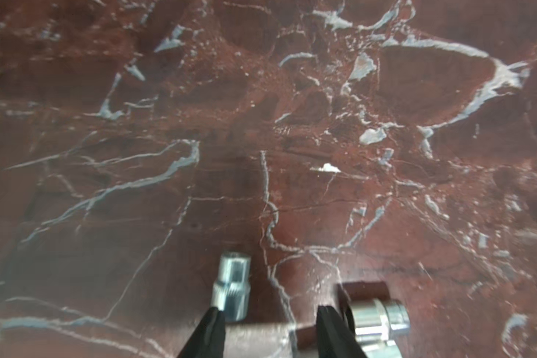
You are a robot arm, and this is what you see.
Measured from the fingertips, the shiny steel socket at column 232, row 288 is 0.02 meters away.
